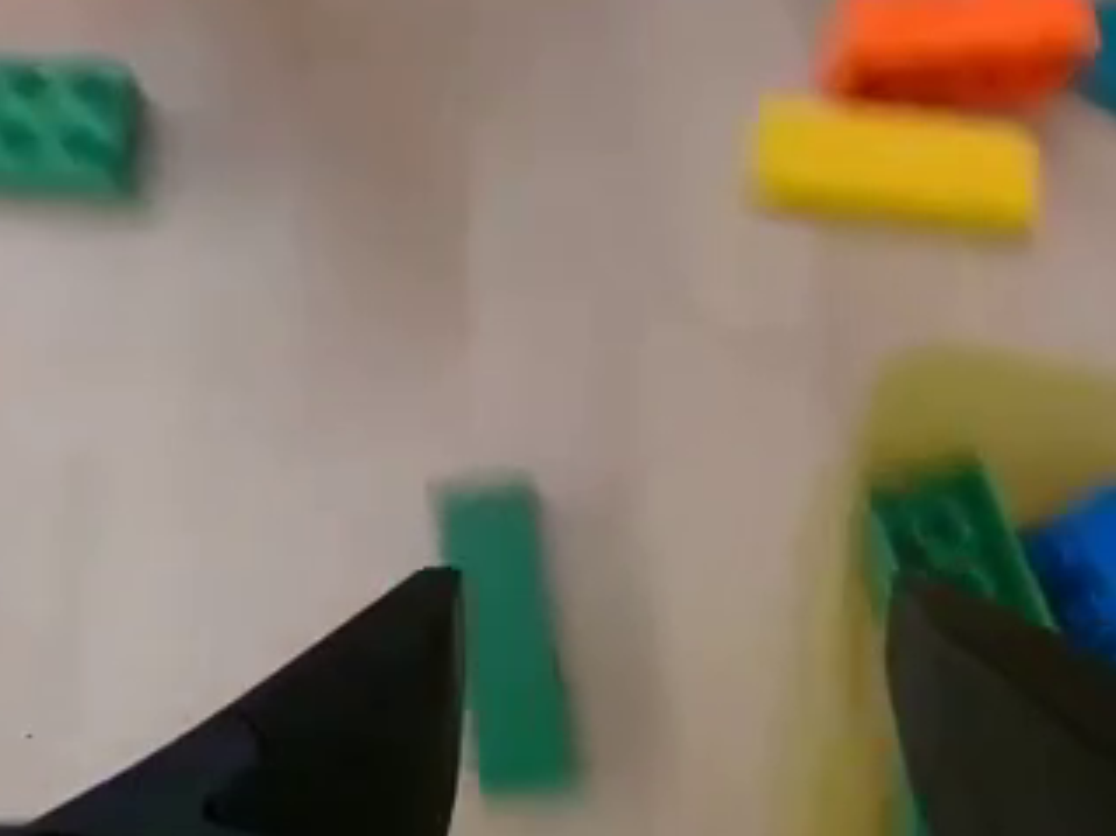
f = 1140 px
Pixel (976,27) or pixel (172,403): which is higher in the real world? Pixel (976,27).
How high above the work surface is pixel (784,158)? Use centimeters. 1.5 centimeters.
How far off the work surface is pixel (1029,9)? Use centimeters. 3.4 centimeters.
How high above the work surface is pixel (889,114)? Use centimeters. 1.7 centimeters.
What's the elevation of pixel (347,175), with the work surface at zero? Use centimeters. 0.0 centimeters.
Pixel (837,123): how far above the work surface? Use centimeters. 1.7 centimeters.
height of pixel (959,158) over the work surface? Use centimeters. 1.8 centimeters.
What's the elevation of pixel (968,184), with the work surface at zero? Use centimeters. 1.7 centimeters.
